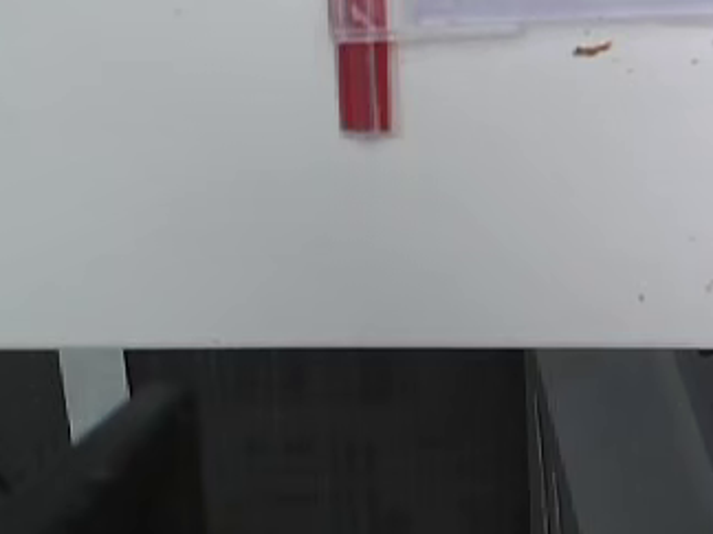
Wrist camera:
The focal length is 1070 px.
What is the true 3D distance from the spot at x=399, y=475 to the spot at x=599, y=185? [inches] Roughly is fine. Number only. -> 35
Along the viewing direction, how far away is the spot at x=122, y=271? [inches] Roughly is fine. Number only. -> 9
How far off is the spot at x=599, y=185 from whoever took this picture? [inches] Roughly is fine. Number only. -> 8
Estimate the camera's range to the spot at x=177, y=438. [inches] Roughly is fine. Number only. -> 4
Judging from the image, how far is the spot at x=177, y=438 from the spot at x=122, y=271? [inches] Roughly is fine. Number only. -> 5
